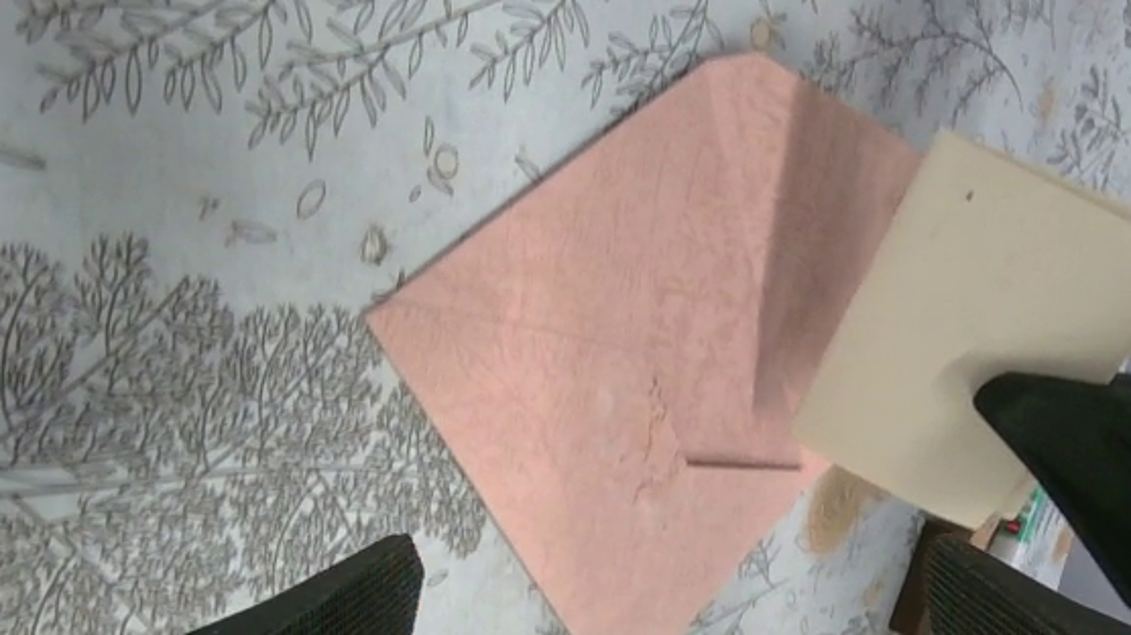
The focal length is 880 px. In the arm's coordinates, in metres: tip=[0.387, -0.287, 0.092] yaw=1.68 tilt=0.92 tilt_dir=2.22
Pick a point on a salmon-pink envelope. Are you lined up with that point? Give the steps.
Salmon-pink envelope: at (609, 336)
Where the gripper would land, going straight down: (417, 414)
Gap right in the image ~ 0.057 m
Gap up in the image ~ 0.004 m
Image right, in the arm's axes = (cos(yaw), sin(yaw)) = (cos(1.68), sin(1.68)) = (-0.109, 0.994)
Image up, in the arm's axes = (-sin(yaw), cos(yaw)) = (-0.994, -0.109)
Move = gap right * image right + gap up * image up = 0.057 * (-0.109, 0.994) + 0.004 * (-0.994, -0.109) = (-0.010, 0.056) m
New position = tip + move = (0.387, -0.287) + (-0.010, 0.056) = (0.377, -0.231) m
Distance to move = sqrt((-0.010)**2 + 0.056**2) = 0.057 m
Lined up (within 0.02 m)? 0.057 >= 0.02, so no
